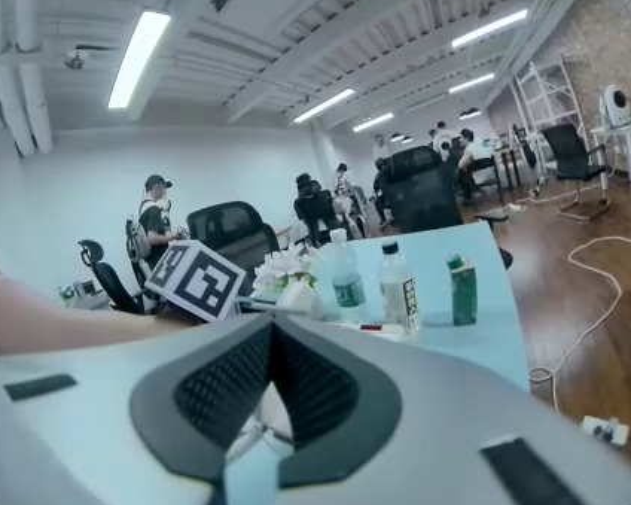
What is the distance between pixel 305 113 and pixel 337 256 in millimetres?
4045

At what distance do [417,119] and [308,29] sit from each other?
349.2 centimetres

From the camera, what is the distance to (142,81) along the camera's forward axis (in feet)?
4.594

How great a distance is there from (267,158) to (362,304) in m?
3.746

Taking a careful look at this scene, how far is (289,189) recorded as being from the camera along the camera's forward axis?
4.041 m

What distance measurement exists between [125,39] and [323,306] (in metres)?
2.710

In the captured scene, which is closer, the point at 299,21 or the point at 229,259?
the point at 229,259

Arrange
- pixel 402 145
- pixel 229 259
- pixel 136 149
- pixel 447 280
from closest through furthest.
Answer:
pixel 447 280, pixel 229 259, pixel 136 149, pixel 402 145

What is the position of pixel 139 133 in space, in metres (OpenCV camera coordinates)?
(-2.245, -1.449, 2.053)

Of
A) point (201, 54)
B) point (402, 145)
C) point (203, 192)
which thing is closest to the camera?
point (201, 54)

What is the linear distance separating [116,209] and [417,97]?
234.13 inches

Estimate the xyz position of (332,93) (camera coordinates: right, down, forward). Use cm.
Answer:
(43.5, -300.7, 365.9)

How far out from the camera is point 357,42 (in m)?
2.467

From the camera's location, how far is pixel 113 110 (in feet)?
5.677

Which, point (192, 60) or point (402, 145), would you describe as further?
point (402, 145)

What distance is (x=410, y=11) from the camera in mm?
1933

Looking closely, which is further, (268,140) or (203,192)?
(268,140)

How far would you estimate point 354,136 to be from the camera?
16.005ft

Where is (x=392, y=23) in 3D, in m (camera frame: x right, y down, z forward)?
(1.269, -3.104, 2.150)

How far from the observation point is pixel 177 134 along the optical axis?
96.72 inches

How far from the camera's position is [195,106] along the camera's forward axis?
102.90 inches

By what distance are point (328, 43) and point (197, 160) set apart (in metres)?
2.361

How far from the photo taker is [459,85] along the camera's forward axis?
3.753m
